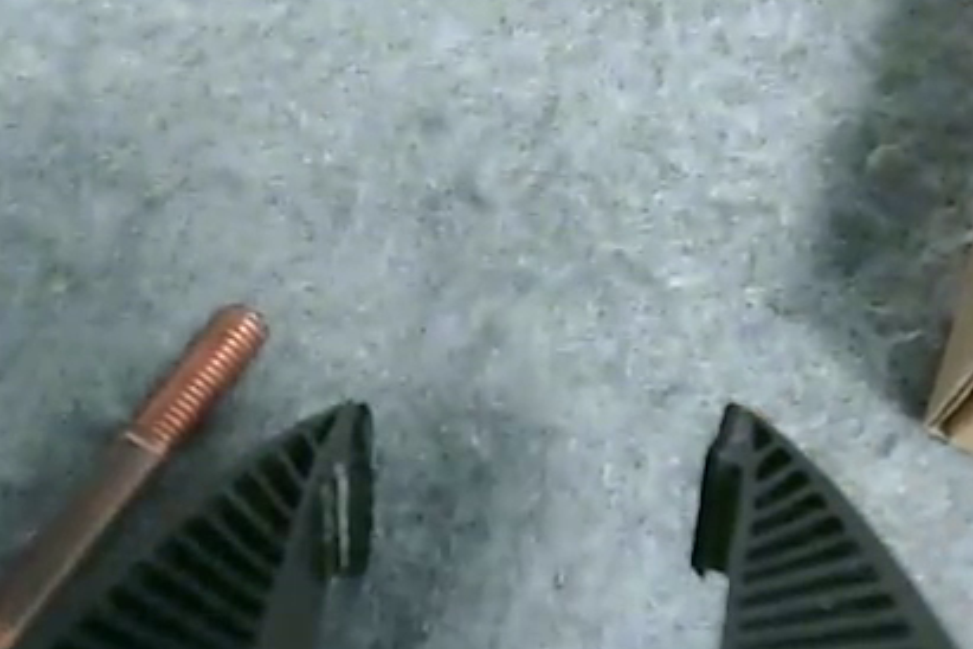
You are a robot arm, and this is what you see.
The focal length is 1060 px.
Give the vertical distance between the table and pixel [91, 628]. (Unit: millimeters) It's 71 millimeters up.
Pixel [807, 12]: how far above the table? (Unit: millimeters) It's 0 millimeters up.
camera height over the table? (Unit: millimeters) It's 164 millimeters up.
